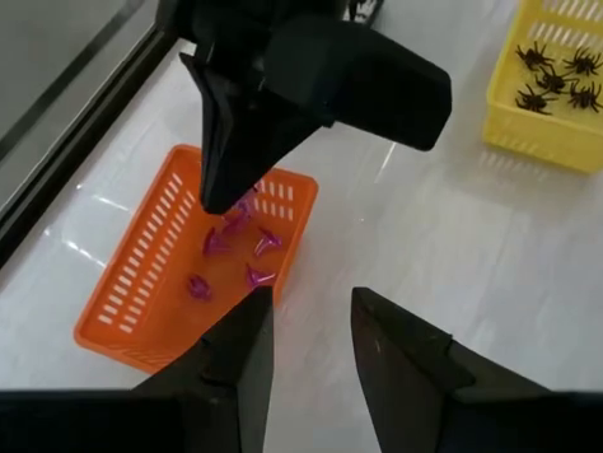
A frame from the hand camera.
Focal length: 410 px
Tell me, which is farther from the gripper's fingertips: the black plastic spider at x=584, y=62 or the orange basket at x=143, y=322?
1. the orange basket
2. the black plastic spider
2
left or right: gripper position relative to the yellow basket at x=579, y=139 in the image?
1. right
2. left
2
In which vertical direction within the image would the gripper move toward the yellow basket at x=579, y=139?
1. up
2. down
1
